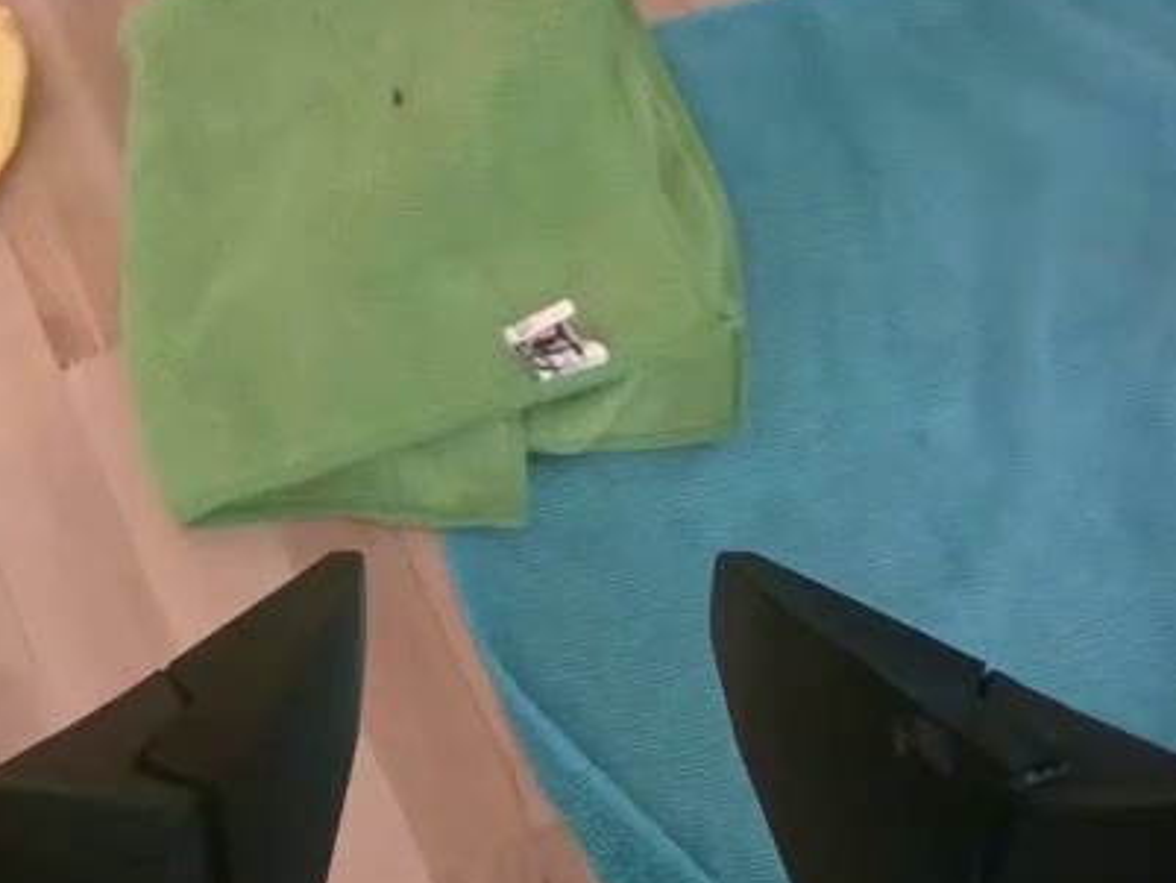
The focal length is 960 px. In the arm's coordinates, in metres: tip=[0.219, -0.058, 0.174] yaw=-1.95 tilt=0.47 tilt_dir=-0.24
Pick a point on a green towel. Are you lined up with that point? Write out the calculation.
Green towel: at (385, 212)
Spot straight below the gripper: (525, 546)
Error right in the image ≈ -0.041 m
Error up in the image ≈ 0.097 m
Image right, in the arm's axes = (cos(yaw), sin(yaw)) = (cos(-1.95), sin(-1.95)) = (-0.370, -0.929)
Image up, in the arm's axes = (-sin(yaw), cos(yaw)) = (0.929, -0.370)
Move = error right × image right + error up × image up = -0.041 × (-0.370, -0.929) + 0.097 × (0.929, -0.370) = (0.105, 0.002) m
Goal = tip + move = (0.219, -0.058) + (0.105, 0.002) = (0.324, -0.056) m
Length of the move = √(0.105² + 0.002²) = 0.105 m
Lined up (within 0.02 m)? 0.105 ≥ 0.02, so no
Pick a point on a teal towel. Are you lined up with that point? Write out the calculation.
Teal towel: at (978, 330)
Spot straight below the gripper: (525, 546)
Error right in the image ≈ 0.140 m
Error up in the image ≈ 0.068 m
Image right, in the arm's axes = (cos(yaw), sin(yaw)) = (cos(-1.95), sin(-1.95)) = (-0.370, -0.929)
Image up, in the arm's axes = (-sin(yaw), cos(yaw)) = (0.929, -0.370)
Move = error right × image right + error up × image up = 0.140 × (-0.370, -0.929) + 0.068 × (0.929, -0.370) = (0.011, -0.155) m
Goal = tip + move = (0.219, -0.058) + (0.011, -0.155) = (0.230, -0.213) m
Length of the move = √(0.011² + (-0.155)²) = 0.155 m
Lined up (within 0.02 m)? 0.155 ≥ 0.02, so no
